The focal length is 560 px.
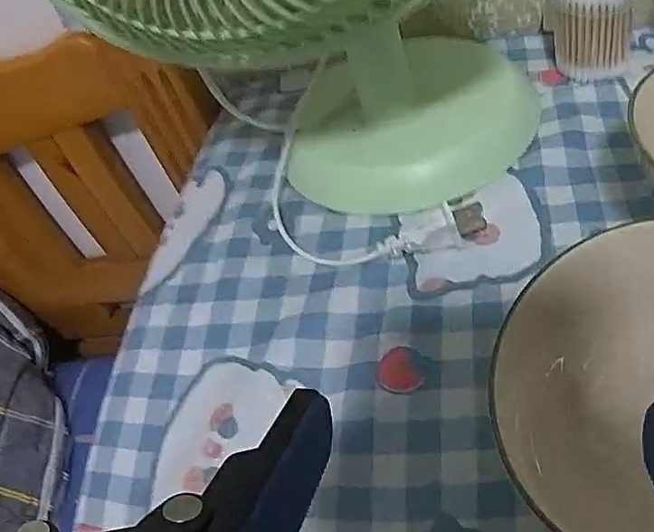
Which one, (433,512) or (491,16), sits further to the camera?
(491,16)

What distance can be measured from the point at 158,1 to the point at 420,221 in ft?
0.584

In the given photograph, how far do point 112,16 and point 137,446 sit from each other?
7.89 inches

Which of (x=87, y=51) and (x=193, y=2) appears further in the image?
(x=87, y=51)

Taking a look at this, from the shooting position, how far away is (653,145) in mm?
209

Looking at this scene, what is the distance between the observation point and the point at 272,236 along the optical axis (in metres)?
0.329

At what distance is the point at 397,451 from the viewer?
224 millimetres

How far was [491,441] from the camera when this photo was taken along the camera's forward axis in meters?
0.212

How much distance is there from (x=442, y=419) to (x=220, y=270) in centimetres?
16.2

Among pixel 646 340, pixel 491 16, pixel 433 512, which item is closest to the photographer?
pixel 646 340

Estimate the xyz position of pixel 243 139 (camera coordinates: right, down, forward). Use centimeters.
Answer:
(-6.5, -9.2, 40.8)

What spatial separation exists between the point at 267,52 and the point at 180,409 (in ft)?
0.575

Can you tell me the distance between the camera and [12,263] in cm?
70.8

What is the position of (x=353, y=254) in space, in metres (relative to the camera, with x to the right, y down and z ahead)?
(0.014, -0.006, 0.300)

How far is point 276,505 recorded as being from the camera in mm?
89

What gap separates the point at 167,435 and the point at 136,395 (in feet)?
0.118

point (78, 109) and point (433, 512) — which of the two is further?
point (78, 109)

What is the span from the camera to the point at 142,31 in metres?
0.212

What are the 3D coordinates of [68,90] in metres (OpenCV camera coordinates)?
(-0.251, -0.155, 0.462)

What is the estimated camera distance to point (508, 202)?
288 mm

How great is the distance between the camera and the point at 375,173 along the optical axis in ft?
1.022

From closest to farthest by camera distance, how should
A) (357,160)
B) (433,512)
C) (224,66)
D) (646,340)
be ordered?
(646,340)
(433,512)
(224,66)
(357,160)
